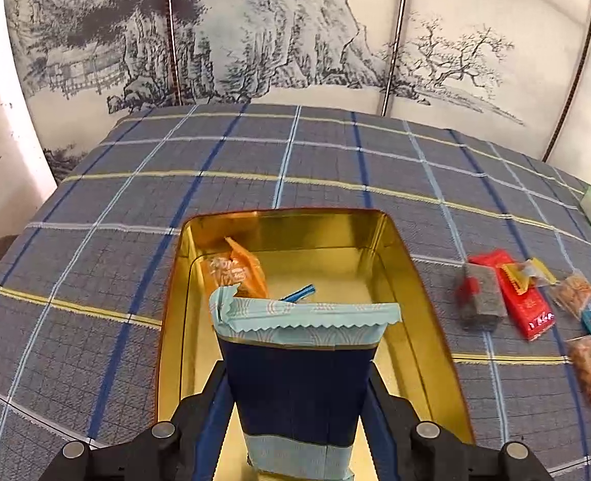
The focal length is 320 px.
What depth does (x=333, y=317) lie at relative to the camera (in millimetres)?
86

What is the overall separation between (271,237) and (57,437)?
0.250 meters

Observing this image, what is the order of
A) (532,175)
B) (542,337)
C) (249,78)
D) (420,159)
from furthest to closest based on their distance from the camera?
(249,78), (532,175), (420,159), (542,337)

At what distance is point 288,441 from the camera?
10.5cm

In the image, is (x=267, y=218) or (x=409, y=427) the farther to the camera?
(x=267, y=218)

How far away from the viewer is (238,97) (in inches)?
27.33

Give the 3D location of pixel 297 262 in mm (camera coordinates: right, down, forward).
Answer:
(2, 20, 287)

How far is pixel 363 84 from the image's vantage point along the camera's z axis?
2.189 ft

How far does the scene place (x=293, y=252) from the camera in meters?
0.295

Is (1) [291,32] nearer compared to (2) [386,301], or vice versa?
(2) [386,301]

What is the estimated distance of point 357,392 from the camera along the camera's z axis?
0.092 metres

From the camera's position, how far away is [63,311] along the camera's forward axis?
233 millimetres

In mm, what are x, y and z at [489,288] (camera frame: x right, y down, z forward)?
(177, 37, 246)

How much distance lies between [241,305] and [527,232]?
1.423 ft

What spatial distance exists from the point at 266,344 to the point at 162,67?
75.8 centimetres

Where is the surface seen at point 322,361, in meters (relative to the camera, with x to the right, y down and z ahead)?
(0.008, 0.036, 0.089)

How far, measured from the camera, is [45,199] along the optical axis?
0.823m

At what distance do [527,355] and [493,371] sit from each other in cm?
5.1

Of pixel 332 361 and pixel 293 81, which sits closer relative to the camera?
pixel 332 361

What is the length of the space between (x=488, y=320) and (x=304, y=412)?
0.211 meters

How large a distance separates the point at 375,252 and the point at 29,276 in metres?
0.375

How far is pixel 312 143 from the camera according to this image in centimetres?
46.8

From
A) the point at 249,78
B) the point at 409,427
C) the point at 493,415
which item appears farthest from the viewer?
the point at 249,78
